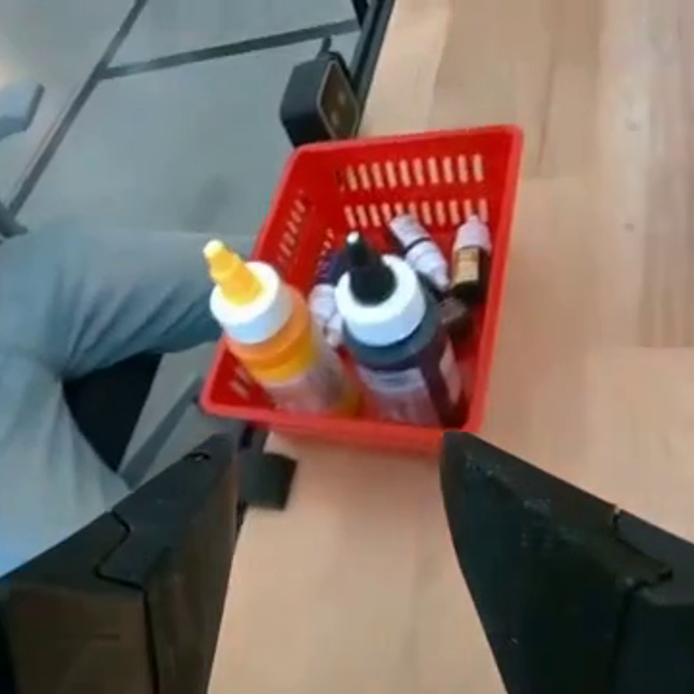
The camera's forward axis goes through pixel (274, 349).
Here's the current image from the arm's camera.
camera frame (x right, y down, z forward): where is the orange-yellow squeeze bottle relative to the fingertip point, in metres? (-0.010, -0.022, 0.120)
